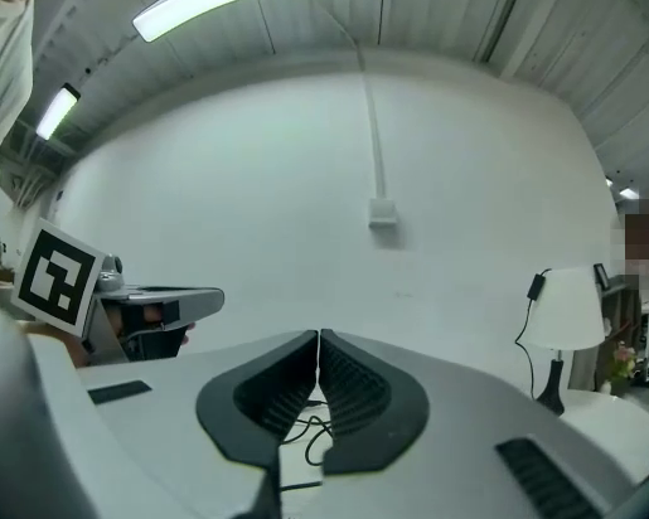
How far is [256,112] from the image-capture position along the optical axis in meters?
0.749

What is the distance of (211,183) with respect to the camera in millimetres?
714

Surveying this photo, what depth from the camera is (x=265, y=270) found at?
63.5 centimetres

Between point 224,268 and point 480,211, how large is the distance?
3.209 ft

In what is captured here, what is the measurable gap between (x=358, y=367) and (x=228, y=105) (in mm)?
1261

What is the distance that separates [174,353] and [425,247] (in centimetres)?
68.1

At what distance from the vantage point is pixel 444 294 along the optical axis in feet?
1.860

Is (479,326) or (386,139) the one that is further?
(386,139)

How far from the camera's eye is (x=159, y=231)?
0.715m

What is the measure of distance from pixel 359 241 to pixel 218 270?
0.519 meters

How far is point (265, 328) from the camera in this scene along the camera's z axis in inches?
23.96

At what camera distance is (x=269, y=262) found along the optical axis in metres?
0.637

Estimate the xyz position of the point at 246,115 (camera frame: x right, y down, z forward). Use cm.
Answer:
(-39.4, -71.4, 75.4)

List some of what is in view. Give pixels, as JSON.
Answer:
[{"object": "lamp", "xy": [574, 297]}]

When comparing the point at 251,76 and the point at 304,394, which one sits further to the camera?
the point at 251,76

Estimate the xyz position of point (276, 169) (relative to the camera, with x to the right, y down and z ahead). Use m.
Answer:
(-0.190, -0.353, 0.685)

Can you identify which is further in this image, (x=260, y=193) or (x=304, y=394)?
(x=260, y=193)

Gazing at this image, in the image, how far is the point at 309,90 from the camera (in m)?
0.739
